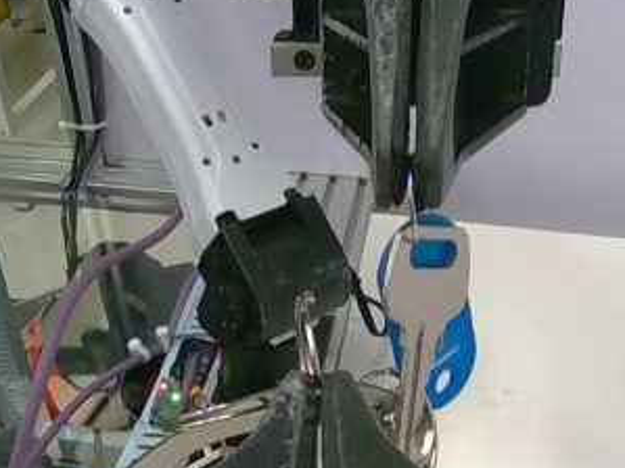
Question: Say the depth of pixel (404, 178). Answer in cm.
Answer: Its depth is about 15.2cm.

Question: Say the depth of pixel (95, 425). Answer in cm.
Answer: Its depth is about 55.8cm.

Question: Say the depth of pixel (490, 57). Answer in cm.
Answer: Its depth is about 21.1cm.

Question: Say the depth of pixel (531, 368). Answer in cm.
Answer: Its depth is about 59.3cm.

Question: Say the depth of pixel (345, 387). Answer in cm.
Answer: Its depth is about 13.0cm.

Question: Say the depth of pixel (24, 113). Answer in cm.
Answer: Its depth is about 235.1cm.

